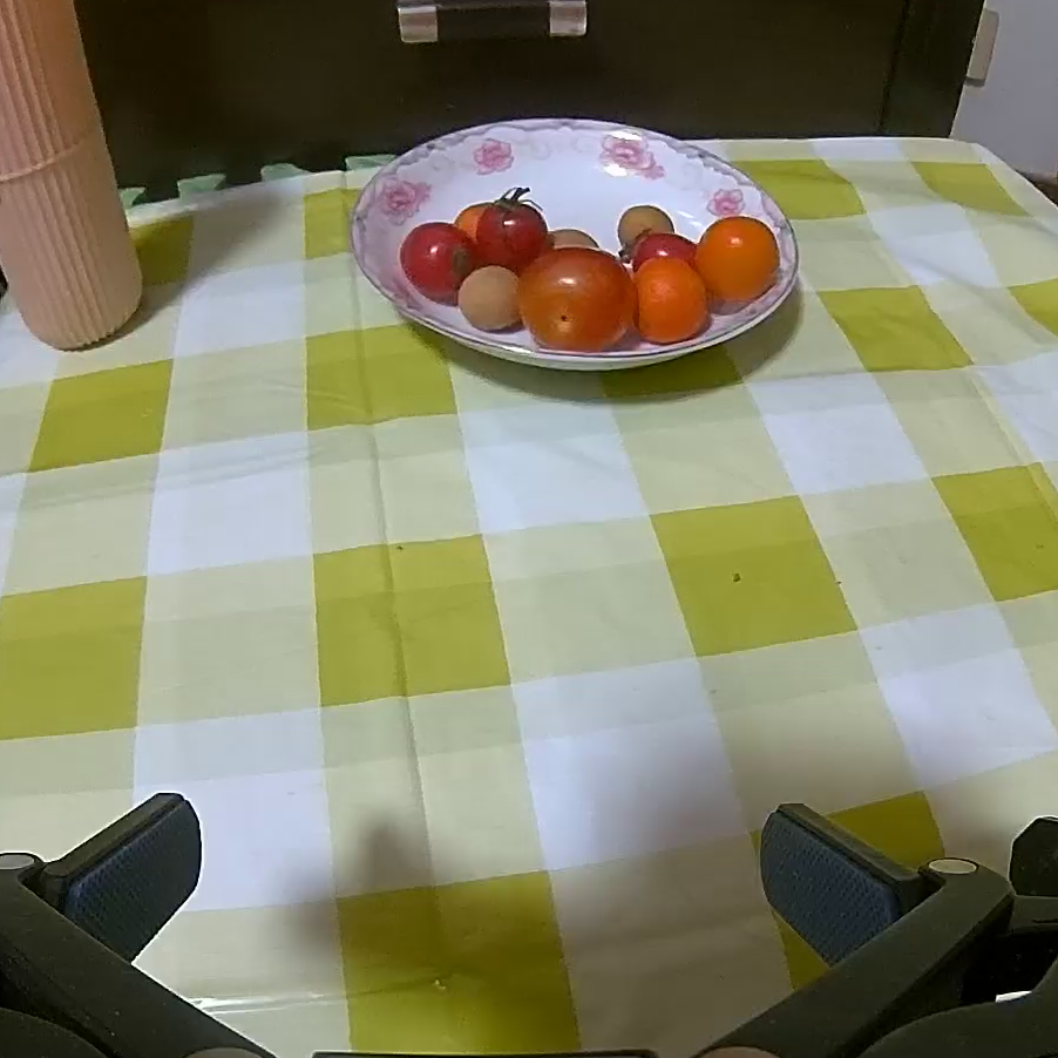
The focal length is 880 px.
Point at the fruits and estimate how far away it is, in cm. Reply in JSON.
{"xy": [584, 272], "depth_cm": 29.6}
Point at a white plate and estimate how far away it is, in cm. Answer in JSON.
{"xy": [569, 170], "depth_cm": 38.8}
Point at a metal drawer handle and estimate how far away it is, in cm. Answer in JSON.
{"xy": [492, 18], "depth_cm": 35.2}
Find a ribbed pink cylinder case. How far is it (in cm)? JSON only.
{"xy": [22, 130], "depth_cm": 25.2}
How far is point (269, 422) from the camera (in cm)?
31.6
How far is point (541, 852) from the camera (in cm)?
22.6
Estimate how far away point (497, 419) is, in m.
0.317
